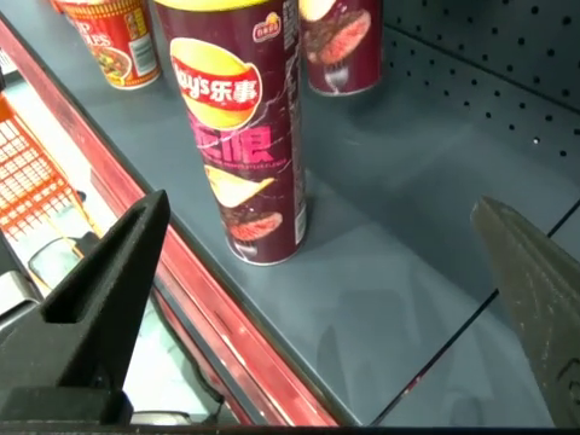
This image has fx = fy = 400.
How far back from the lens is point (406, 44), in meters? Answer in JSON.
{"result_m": 0.417}
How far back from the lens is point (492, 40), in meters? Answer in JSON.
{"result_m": 0.343}
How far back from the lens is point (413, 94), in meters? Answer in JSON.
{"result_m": 0.426}
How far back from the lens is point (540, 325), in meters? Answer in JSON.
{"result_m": 0.088}
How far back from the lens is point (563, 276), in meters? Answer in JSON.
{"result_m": 0.086}
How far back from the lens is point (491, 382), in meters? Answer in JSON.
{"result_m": 0.252}
